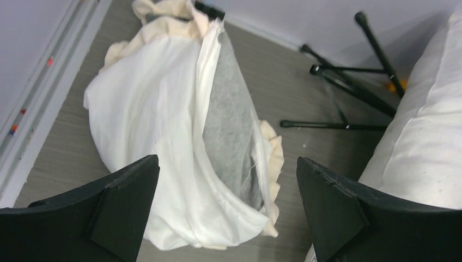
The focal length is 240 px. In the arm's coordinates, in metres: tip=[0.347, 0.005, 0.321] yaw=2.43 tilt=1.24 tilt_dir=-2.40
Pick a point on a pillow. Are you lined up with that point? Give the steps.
Pillow: pixel (413, 170)
Where the gripper would land if lowered vertically: (180, 191)
Offset right in the image ≈ 0.356 m
Offset up in the image ≈ 0.035 m
Image right, in the arm's axes = (cos(yaw), sin(yaw)) = (cos(2.43), sin(2.43)) = (-0.757, 0.653)
Image up, in the arm's axes = (-sin(yaw), cos(yaw)) = (-0.653, -0.757)
Move = offset right · image right + offset up · image up = 0.356 · (-0.757, 0.653) + 0.035 · (-0.653, -0.757) = (-0.292, 0.206) m
New position = tip + move = (0.347, 0.005) + (-0.292, 0.206) = (0.055, 0.211) m
Distance to move = √((-0.292)² + 0.206²) = 0.357 m
Lined up (within 0.02 m)? 0.357 ≥ 0.02, so no
